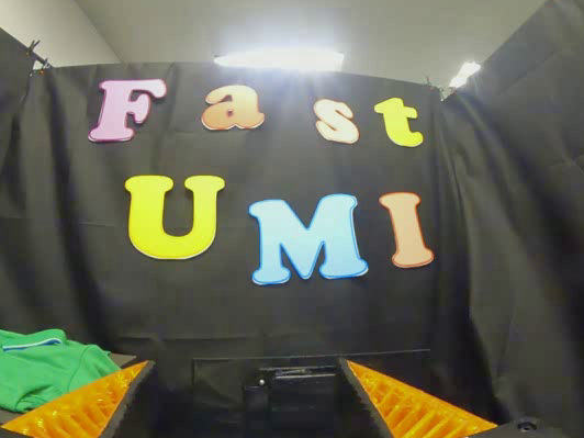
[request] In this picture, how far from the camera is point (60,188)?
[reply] 1.003 metres
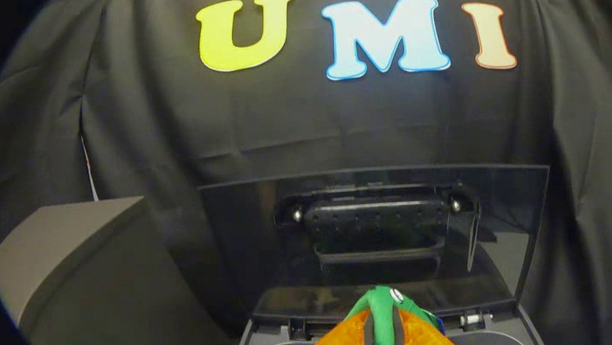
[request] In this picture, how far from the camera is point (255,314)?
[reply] 0.320 metres
